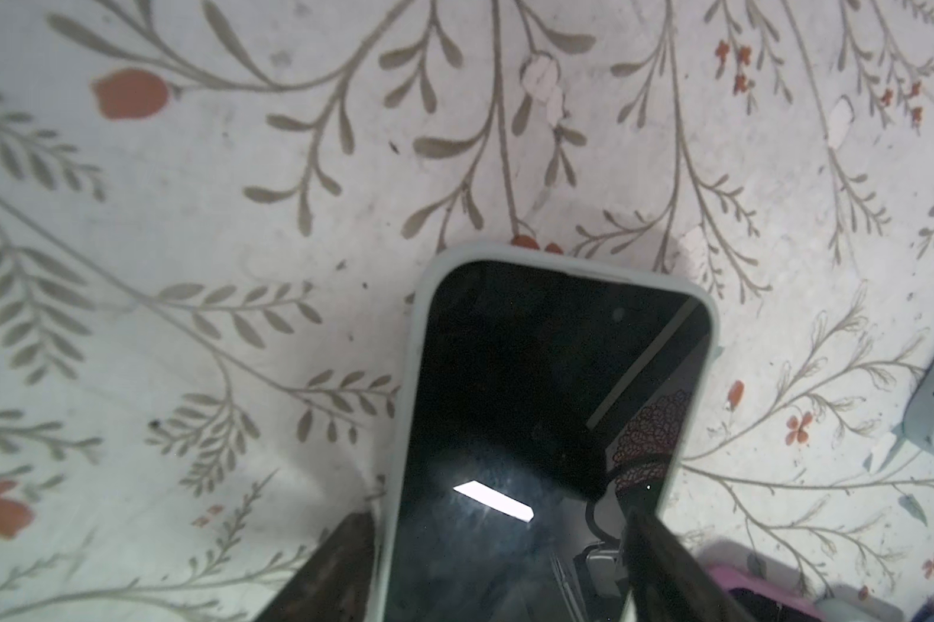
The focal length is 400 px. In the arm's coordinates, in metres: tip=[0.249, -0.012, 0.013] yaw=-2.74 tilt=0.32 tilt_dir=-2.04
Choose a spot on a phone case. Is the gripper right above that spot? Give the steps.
Phone case: at (457, 256)
Where the gripper would land: (488, 511)
Error right in the picture ≈ -0.007 m
Error up in the picture ≈ 0.062 m
Picture right, in the arm's axes = (cos(yaw), sin(yaw)) = (cos(-2.74), sin(-2.74)) = (-0.920, -0.391)
Picture up, in the arm's axes = (-sin(yaw), cos(yaw)) = (0.391, -0.920)
Move = error right × picture right + error up × picture up = -0.007 × (-0.920, -0.391) + 0.062 × (0.391, -0.920) = (0.031, -0.054) m
Target = tip + move = (0.249, -0.012) + (0.031, -0.054) = (0.280, -0.066) m
Length of the move = √(0.031² + (-0.054)²) = 0.062 m
Lined up (within 0.02 m)? 0.062 ≥ 0.02, so no
